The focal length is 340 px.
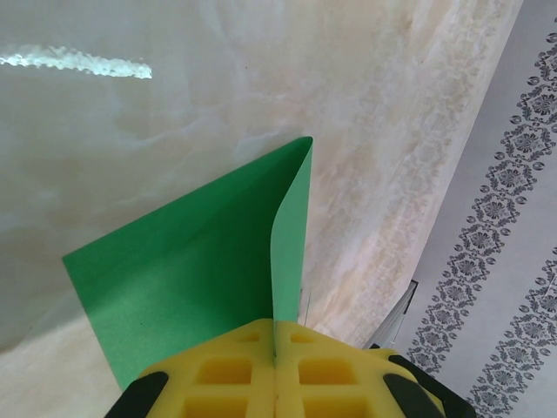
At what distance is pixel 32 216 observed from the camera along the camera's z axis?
67mm

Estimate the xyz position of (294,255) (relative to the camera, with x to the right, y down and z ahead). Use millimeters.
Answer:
(11, 21, 169)

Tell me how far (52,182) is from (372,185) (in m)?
0.194

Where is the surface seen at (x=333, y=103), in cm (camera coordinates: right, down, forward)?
(2.6, -4.6, 14.5)

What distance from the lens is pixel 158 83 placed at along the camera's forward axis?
0.078m

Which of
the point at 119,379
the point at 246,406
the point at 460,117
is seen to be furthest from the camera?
the point at 460,117

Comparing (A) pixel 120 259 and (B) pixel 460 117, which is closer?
(A) pixel 120 259

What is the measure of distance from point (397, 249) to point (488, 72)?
25.4 cm

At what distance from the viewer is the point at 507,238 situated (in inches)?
23.06

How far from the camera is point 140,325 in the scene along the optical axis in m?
0.101

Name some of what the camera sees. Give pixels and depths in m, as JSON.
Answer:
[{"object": "counter", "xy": [175, 104], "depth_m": 0.083}, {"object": "green sheet", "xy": [184, 262], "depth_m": 0.106}]

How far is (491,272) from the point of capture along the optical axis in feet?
2.019

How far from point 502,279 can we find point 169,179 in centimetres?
68.9

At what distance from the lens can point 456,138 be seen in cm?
41.9

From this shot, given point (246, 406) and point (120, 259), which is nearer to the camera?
point (246, 406)

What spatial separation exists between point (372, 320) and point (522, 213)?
346 mm

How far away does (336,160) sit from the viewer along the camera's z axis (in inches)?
6.64

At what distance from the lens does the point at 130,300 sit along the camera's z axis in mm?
95
